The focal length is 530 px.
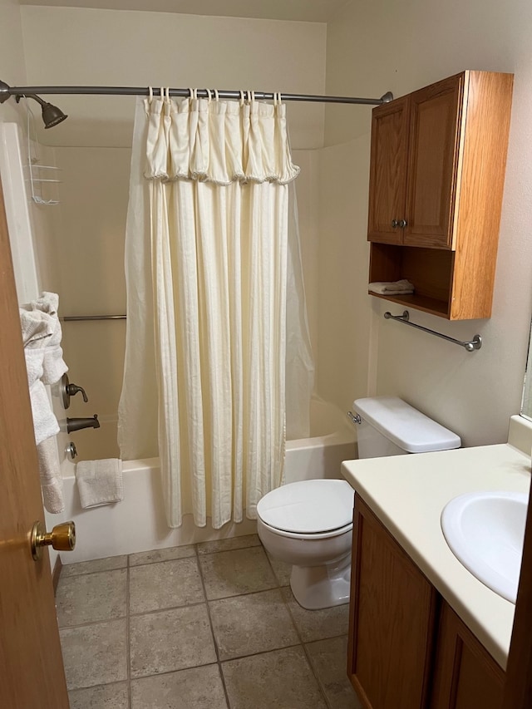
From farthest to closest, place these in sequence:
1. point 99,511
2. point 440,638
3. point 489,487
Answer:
point 99,511 > point 489,487 > point 440,638

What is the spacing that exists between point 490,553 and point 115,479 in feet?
5.23

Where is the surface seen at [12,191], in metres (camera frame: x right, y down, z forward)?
(-0.94, -0.60, 1.97)

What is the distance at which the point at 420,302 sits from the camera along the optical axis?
195cm

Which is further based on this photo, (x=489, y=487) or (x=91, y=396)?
(x=91, y=396)

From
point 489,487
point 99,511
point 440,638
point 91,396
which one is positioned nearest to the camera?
point 440,638

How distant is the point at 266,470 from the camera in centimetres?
249

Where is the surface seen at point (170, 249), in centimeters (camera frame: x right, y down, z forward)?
(-39, -43, 217)

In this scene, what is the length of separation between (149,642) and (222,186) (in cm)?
177

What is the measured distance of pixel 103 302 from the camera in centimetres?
305

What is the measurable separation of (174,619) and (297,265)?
5.06 ft

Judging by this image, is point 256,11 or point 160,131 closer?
point 160,131

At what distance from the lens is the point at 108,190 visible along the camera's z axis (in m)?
2.89

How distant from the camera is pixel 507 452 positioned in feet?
5.27

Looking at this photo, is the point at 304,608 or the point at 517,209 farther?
the point at 304,608

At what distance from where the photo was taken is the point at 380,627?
4.68 feet

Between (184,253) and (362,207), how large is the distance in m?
0.96

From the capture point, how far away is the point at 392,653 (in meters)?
1.36

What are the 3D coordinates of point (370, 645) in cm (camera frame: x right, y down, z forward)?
(29, 82, 150)

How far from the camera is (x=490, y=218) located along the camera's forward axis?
64.9 inches

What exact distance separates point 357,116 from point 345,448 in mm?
1616

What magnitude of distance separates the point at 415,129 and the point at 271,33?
1.47m

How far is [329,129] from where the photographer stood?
9.62 ft
